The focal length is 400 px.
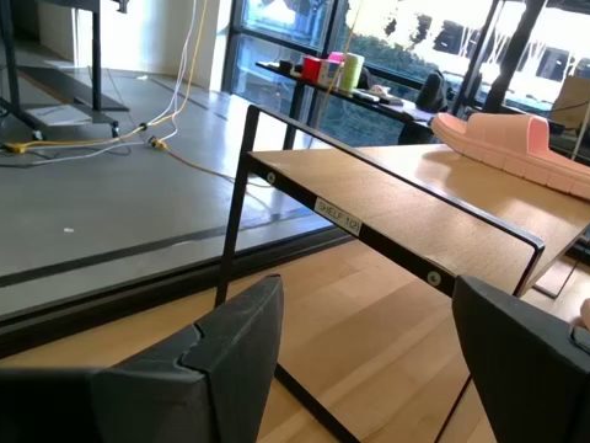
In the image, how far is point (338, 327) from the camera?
0.355 m

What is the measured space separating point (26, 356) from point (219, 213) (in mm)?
2175

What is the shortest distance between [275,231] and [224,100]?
15.820 feet

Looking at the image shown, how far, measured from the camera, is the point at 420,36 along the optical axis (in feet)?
11.018

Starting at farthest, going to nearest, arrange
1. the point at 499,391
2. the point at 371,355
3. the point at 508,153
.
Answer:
the point at 508,153 > the point at 371,355 > the point at 499,391

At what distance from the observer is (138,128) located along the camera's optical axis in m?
3.365

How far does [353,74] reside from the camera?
95.81 inches

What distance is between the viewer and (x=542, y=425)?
2.53 inches

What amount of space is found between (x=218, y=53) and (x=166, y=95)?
1.056 meters

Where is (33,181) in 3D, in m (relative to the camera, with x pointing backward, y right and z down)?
(-2.306, -1.420, -0.218)

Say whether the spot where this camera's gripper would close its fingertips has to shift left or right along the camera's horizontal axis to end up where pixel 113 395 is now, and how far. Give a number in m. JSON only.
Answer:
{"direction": "left", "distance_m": 0.038}

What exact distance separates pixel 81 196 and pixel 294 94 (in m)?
1.608

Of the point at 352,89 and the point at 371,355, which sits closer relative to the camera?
the point at 371,355

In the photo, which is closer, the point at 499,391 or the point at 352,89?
the point at 499,391

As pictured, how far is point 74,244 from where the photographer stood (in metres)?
1.882

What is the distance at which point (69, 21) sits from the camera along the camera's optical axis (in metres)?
4.227

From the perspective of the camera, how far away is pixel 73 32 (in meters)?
4.213

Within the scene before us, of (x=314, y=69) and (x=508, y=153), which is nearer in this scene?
(x=508, y=153)

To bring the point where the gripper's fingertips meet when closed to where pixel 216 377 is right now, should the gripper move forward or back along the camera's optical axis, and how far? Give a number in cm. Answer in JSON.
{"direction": "back", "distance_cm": 4.5}

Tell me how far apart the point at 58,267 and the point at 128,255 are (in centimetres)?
27.3

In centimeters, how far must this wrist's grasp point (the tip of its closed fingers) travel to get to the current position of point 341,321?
26.7

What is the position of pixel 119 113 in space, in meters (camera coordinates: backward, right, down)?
(-3.583, -1.500, -0.929)

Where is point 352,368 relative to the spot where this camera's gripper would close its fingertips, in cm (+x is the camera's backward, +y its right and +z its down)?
(-20.7, 2.6, 9.8)

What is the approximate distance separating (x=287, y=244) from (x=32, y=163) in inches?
101.47

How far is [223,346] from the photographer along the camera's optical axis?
0.222ft

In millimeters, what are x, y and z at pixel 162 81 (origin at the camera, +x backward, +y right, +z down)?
(-4948, -1572, -1678)

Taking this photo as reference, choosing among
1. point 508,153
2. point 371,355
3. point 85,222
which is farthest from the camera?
point 85,222
